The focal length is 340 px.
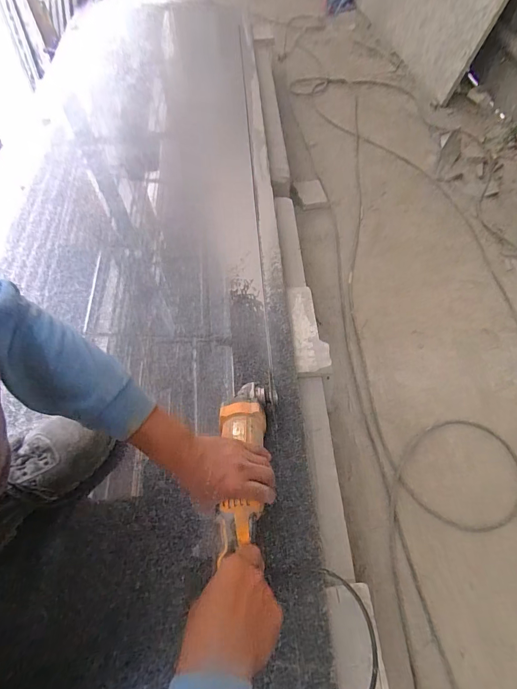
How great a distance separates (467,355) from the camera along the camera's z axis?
0.908m

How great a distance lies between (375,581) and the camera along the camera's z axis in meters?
0.606

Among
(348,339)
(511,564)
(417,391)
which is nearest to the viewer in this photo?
(511,564)

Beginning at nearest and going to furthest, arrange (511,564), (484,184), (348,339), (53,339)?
(53,339), (511,564), (348,339), (484,184)

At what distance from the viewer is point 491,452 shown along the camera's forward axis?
2.419 ft

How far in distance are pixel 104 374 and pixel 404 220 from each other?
1.202 meters

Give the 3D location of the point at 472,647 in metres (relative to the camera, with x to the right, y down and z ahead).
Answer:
(0.405, 0.577, 0.544)

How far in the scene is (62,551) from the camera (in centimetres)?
52.0

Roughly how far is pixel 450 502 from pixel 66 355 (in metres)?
0.768

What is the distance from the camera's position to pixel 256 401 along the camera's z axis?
560 millimetres

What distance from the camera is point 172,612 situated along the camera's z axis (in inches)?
17.98

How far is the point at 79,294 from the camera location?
842 mm

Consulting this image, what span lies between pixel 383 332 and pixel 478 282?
38.0 centimetres

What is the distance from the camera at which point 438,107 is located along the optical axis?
5.664 feet

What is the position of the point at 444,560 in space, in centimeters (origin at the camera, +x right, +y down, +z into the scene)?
(38.9, 45.6, 62.9)

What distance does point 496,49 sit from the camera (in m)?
1.756

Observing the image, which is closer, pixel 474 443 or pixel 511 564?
pixel 511 564

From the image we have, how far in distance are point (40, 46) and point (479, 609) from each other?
2.863 m

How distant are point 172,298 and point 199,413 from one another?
30.0cm

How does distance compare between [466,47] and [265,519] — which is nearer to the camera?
[265,519]

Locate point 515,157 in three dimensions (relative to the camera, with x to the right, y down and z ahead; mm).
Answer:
(1097, -767, 1472)

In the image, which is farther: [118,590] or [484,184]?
[484,184]

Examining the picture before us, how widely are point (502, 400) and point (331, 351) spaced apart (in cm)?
46.2
